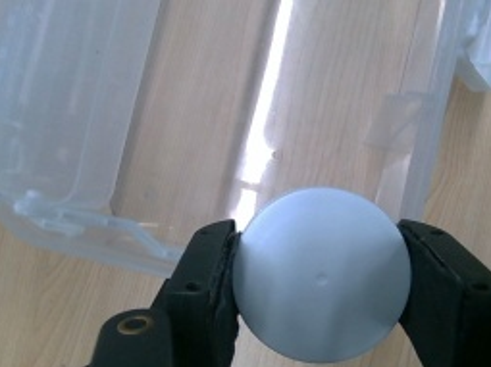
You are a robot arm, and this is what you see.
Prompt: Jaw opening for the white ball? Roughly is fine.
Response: Just about 0.04 m.

